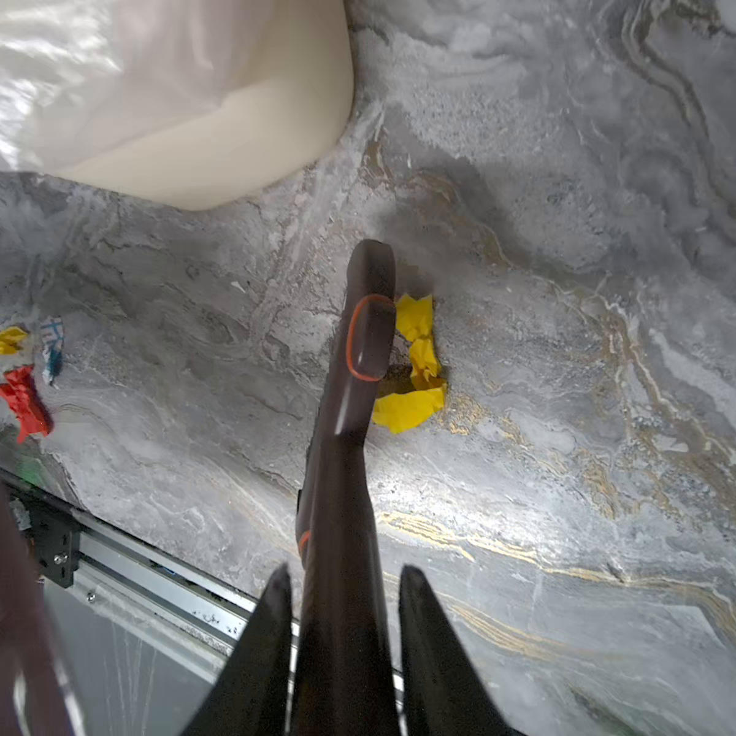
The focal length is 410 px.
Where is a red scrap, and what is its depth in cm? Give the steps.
Pixel: (18, 392)
Opposite edges: (9, 371), (31, 433)
Apparent size = sqrt((31 - 9)**2 + (433 - 371)**2) = 66 px
Actual size ~ 7.5 cm
Distance = focal length * actual size / apparent size = 410 * 7.5 / 66 = 46.6 cm
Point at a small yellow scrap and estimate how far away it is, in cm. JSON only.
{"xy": [402, 410], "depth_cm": 27.2}
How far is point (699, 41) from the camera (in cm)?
20.8
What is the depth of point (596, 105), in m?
0.228
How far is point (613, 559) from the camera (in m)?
0.236
